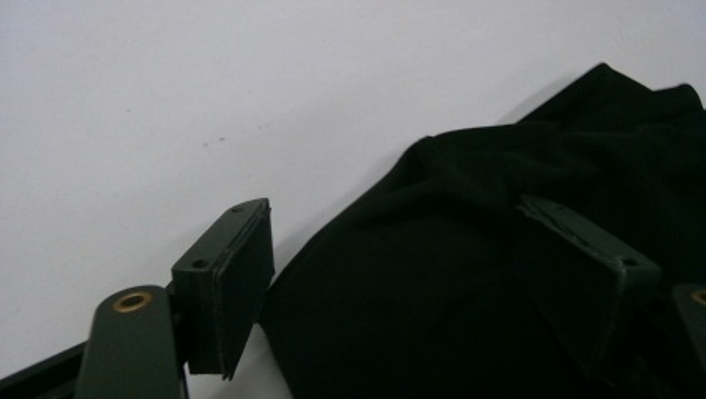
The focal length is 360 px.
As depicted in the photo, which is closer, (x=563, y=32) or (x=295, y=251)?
(x=295, y=251)

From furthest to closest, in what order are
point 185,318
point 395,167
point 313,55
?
point 313,55 > point 395,167 > point 185,318

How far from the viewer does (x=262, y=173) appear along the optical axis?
0.419 ft

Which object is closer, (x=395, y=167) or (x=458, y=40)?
(x=395, y=167)

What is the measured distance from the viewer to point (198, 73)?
15.5 centimetres

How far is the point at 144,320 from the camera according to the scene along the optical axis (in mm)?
61

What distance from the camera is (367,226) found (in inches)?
3.89

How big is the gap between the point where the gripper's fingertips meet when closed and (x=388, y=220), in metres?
0.01

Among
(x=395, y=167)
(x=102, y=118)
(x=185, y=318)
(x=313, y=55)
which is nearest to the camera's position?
(x=185, y=318)

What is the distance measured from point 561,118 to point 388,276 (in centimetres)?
11.2

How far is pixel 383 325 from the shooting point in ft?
0.29

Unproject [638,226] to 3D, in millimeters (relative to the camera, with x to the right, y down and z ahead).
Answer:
(90, 9, 113)

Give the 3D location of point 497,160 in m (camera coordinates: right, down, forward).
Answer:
(0.053, -0.014, 0.130)

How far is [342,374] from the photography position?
0.08 meters

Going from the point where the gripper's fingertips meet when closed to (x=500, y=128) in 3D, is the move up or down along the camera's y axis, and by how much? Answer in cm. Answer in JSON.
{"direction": "up", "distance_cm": 3.4}

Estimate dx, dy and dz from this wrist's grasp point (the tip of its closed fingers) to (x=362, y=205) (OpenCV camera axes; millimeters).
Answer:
(-8, -5, -12)

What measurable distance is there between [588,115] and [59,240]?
0.20m

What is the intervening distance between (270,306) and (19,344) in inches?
2.70

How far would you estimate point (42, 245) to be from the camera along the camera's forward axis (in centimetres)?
11.0

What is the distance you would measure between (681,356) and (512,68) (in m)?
0.14

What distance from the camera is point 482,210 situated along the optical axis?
10.8cm

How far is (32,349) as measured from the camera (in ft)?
0.30

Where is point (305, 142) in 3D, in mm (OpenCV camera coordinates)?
(-17, -21, 136)

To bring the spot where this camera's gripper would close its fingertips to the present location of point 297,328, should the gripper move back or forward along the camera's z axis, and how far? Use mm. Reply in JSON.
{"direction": "back", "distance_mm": 25}

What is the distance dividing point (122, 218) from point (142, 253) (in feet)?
0.05

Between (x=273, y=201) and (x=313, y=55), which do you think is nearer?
(x=273, y=201)
